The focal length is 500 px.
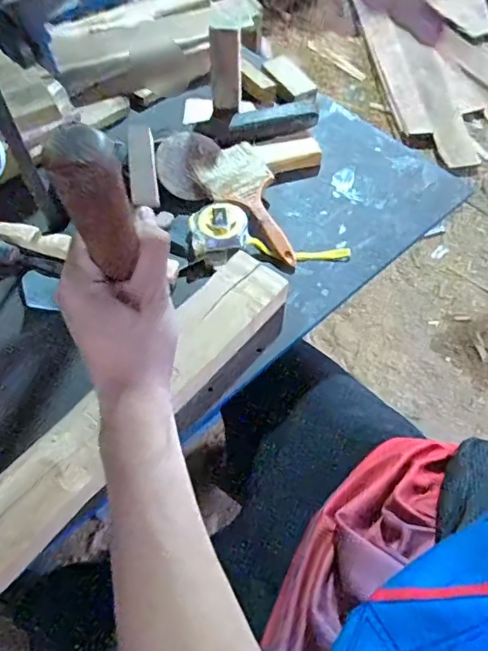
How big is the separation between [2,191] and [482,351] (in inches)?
49.40

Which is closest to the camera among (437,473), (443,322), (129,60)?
(437,473)

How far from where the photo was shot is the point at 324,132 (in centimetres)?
72.2

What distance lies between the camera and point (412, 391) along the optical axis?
1328mm

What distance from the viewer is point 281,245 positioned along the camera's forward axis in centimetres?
60.9

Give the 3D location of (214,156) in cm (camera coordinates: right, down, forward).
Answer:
(-3.8, -21.7, 64.9)

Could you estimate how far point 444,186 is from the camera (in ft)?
2.238

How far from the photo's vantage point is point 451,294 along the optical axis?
1.524 meters

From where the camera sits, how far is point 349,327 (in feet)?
4.711

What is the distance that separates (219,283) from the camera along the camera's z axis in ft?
1.806

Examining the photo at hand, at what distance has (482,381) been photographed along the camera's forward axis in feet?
4.416

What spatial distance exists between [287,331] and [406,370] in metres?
0.898

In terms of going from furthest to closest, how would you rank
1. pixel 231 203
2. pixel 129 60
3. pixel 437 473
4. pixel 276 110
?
pixel 129 60, pixel 276 110, pixel 231 203, pixel 437 473

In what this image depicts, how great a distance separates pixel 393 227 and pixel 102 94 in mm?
500

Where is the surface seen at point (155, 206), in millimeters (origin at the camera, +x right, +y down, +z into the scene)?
(-113, -151, 639)

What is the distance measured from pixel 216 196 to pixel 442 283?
1.117 m

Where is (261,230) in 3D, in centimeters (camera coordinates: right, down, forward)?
(2.1, -11.6, 61.4)

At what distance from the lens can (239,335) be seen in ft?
1.708

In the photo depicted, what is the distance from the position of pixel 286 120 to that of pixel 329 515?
0.520m

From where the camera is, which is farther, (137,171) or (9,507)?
(137,171)

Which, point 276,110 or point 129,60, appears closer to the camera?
point 276,110

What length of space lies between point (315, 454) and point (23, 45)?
49.3 cm

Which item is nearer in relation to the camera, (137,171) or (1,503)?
(1,503)
